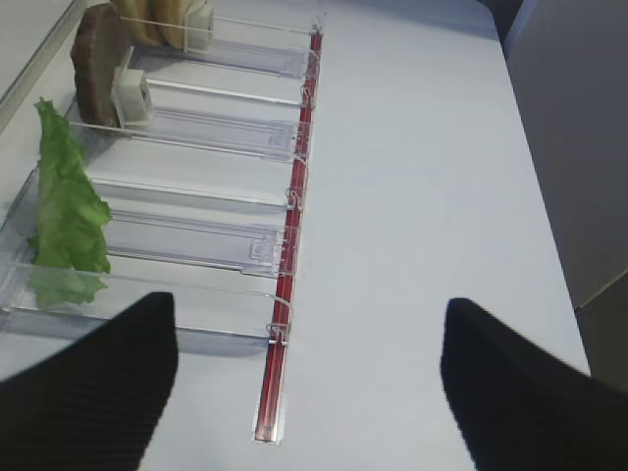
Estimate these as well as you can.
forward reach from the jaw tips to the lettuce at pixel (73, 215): 13 centimeters
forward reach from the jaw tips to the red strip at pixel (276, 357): 13 centimeters
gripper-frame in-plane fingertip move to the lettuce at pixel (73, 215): left: 13 centimeters; down: 2 centimeters
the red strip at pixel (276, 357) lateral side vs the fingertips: left
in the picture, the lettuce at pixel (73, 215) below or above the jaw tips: above
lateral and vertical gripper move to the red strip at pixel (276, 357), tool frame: left: 2 centimeters; down: 12 centimeters
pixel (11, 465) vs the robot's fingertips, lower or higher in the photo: lower
